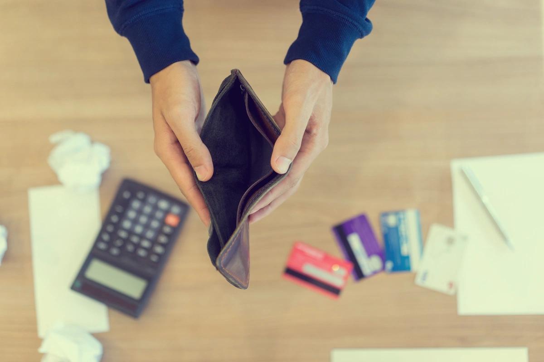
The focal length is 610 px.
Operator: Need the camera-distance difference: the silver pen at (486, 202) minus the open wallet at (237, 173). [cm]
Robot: 14
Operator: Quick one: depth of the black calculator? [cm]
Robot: 79
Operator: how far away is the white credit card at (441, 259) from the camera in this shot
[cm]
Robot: 78
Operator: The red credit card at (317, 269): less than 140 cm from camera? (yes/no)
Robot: Yes
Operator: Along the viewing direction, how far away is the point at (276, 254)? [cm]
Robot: 79
